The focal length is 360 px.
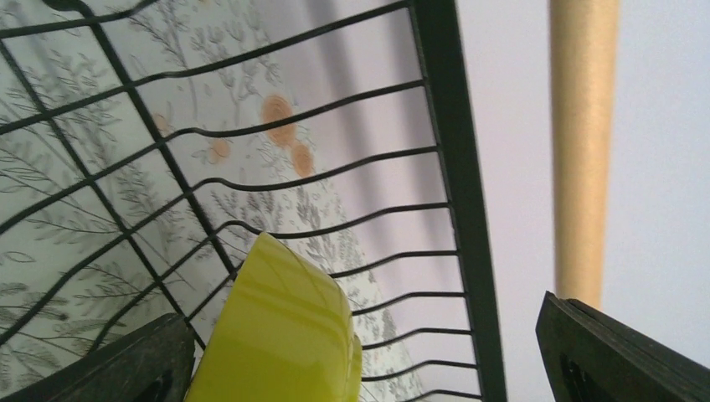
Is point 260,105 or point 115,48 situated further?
point 260,105

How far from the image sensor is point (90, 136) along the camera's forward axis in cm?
16.0

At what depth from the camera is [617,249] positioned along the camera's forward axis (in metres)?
0.280

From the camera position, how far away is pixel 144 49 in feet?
0.604

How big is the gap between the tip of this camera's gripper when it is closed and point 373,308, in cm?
33.1

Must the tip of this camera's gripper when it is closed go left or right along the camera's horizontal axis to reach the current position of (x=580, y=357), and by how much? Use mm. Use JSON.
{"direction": "right", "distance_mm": 47}

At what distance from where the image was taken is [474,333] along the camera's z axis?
0.186m

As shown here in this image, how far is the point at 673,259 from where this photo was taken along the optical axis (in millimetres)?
267

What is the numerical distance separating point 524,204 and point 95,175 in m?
0.281

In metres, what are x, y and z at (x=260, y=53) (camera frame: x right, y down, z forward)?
(-0.070, -0.110, 0.262)

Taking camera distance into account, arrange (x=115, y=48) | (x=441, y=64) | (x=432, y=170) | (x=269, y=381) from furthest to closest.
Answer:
(x=432, y=170), (x=115, y=48), (x=441, y=64), (x=269, y=381)

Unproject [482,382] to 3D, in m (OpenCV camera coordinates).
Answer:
(0.071, 0.101, 0.202)

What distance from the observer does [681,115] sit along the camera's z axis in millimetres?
208

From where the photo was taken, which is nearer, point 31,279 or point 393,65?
point 31,279

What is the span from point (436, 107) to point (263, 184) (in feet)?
0.531

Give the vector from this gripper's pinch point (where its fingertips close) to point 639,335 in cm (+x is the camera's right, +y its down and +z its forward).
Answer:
(5.2, -0.9, -2.8)

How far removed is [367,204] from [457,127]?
0.732ft

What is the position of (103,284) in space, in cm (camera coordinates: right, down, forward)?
(-11.5, 3.6, 16.2)

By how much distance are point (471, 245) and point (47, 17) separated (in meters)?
0.204

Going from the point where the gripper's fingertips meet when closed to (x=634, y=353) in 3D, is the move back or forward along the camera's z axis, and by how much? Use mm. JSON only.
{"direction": "back", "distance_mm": 32}

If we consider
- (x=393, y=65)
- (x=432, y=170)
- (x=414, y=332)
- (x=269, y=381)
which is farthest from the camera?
(x=414, y=332)

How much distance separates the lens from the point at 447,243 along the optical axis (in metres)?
0.347

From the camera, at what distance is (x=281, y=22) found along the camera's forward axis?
263 mm

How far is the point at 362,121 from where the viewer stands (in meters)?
0.293

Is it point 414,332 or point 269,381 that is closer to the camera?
point 269,381

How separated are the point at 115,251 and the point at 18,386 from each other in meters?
0.058

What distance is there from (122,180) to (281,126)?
0.132 m
